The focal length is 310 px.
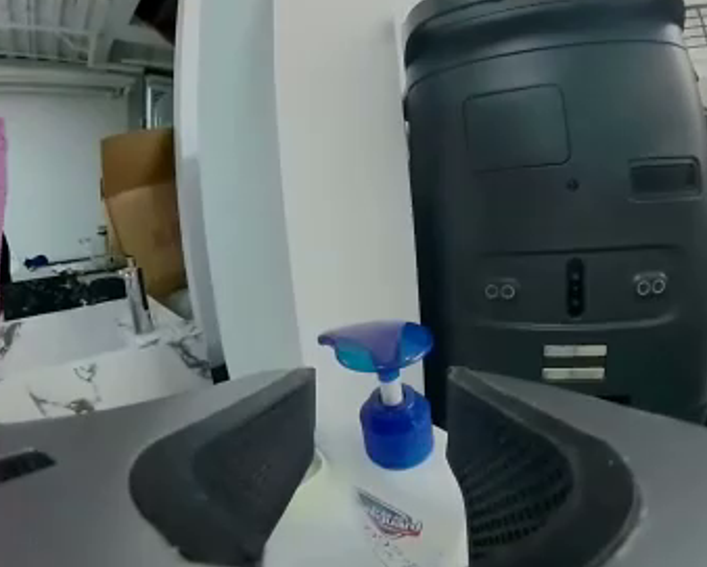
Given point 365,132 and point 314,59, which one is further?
point 365,132

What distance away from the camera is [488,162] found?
1.409 feet

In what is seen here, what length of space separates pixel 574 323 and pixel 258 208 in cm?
47.5

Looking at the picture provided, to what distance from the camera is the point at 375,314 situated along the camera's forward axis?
1.416ft

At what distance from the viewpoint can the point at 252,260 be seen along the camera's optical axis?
14.45 inches

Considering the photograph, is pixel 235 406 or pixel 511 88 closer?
pixel 235 406

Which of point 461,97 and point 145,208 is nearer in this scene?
point 461,97

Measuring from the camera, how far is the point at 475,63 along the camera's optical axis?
390mm

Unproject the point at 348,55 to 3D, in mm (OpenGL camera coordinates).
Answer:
(-10, 288, -336)

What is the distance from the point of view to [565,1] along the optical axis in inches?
10.79

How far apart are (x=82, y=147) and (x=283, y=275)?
12.403 ft

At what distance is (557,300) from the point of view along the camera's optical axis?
433 millimetres

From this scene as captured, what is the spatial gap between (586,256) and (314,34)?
47.7 centimetres

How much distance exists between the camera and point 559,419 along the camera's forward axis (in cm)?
7.0

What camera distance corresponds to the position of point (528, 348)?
1.558 feet

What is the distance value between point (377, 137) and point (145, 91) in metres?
2.012

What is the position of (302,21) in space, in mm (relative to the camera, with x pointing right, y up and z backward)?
(-63, 288, -276)

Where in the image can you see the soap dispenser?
(379, 542)
